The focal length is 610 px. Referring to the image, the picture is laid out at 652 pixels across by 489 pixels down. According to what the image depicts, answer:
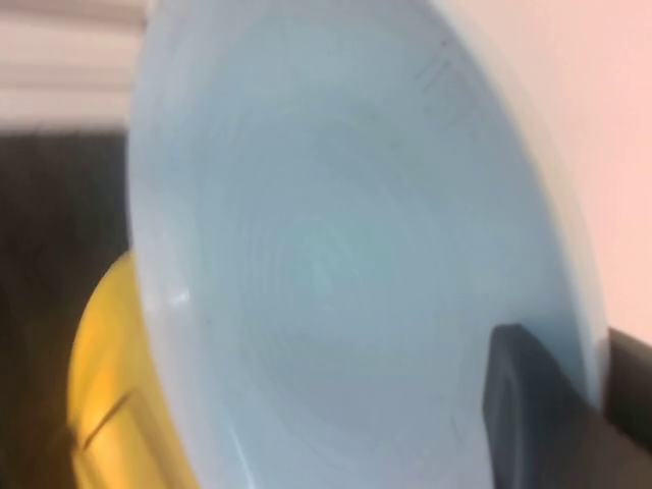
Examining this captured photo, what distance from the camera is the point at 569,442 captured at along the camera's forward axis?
7.5 cm

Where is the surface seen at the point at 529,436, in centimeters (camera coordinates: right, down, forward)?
(2.6, 2.3, 7.6)

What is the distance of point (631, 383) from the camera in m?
0.098

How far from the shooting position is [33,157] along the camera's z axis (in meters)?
0.461

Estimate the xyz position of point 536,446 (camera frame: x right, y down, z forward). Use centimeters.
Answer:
(2.6, 2.3, 7.3)

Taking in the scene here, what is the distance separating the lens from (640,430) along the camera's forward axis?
0.316 feet

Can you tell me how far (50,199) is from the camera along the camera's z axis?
0.450m

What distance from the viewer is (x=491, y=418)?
11.1 cm

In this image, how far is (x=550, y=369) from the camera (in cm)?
9.4

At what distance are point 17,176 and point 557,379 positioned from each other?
0.438 m

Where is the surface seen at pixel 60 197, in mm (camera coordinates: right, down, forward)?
(-189, -40, 455)

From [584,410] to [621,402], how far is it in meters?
0.023

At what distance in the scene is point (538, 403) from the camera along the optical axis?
0.084 meters

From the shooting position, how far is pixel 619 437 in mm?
76

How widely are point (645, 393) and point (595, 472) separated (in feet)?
0.111

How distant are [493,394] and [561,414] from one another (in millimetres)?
30
